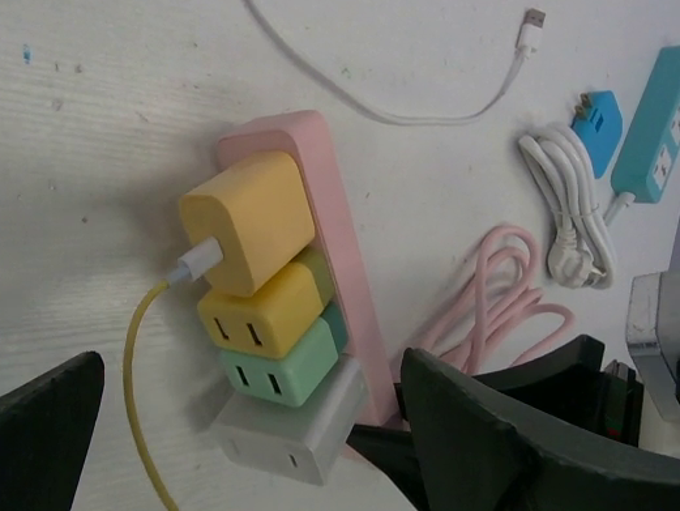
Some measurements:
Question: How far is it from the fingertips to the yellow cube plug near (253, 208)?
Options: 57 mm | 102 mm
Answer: 57 mm

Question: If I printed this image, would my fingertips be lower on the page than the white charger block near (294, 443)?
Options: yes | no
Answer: no

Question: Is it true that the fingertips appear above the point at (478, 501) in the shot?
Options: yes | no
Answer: yes

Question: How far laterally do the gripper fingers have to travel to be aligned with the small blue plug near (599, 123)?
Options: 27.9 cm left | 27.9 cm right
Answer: 27.9 cm right

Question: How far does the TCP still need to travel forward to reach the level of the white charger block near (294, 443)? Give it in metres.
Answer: 0.008 m.

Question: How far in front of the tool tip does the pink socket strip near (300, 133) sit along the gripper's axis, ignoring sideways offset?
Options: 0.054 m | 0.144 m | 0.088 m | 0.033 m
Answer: 0.088 m

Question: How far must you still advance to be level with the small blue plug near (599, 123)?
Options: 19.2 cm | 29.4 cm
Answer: 29.4 cm

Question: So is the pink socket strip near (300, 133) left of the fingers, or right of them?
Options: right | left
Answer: right

